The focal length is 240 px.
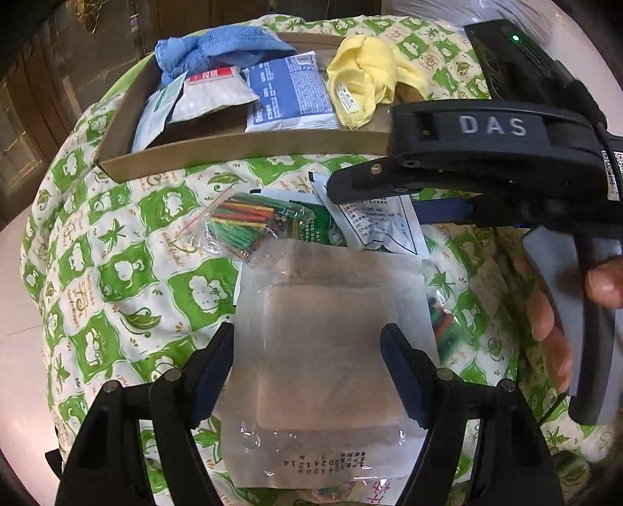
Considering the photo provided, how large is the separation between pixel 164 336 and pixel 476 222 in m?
0.22

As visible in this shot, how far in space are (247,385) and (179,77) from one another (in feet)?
0.90

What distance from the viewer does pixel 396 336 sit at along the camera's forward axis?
9.9cm

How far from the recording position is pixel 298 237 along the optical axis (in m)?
0.14

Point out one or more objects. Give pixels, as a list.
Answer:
- clear pouch (327, 350)

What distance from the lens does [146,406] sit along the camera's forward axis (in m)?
0.06

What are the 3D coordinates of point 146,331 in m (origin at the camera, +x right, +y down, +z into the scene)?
(-0.091, 0.038, 0.109)

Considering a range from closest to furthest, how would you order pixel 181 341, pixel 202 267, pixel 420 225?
pixel 181 341, pixel 202 267, pixel 420 225

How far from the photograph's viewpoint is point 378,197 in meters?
0.11

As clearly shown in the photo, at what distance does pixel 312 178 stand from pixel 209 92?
0.373 feet

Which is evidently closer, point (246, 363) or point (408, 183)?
point (408, 183)

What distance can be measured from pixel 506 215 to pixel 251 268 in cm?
17.2

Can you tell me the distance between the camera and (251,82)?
17.2 centimetres

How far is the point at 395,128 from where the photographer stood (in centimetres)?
6.5

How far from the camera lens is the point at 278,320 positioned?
124mm

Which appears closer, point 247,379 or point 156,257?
point 247,379

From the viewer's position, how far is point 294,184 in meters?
0.17

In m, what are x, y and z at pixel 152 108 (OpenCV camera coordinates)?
(-0.150, -0.147, 0.157)
